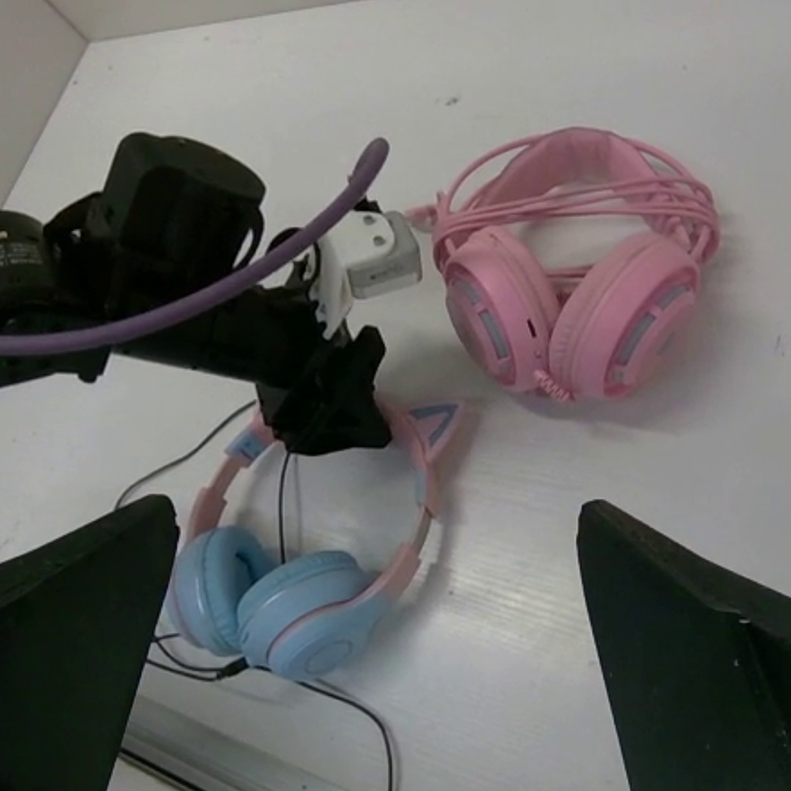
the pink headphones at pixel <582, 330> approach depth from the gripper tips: 20.9 centimeters
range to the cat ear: 48.3 centimeters
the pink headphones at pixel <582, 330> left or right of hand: right
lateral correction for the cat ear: right
